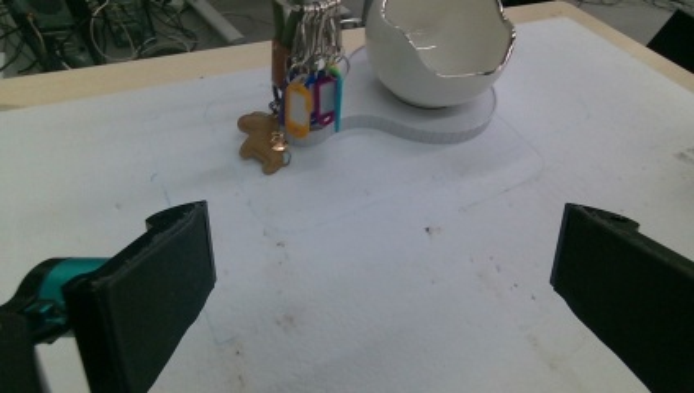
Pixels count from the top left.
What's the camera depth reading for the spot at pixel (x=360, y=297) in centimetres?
23.8 centimetres
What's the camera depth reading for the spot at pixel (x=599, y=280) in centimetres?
7.9 centimetres
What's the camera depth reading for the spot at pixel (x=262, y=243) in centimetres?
25.3 centimetres
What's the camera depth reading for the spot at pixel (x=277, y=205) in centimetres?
27.5 centimetres
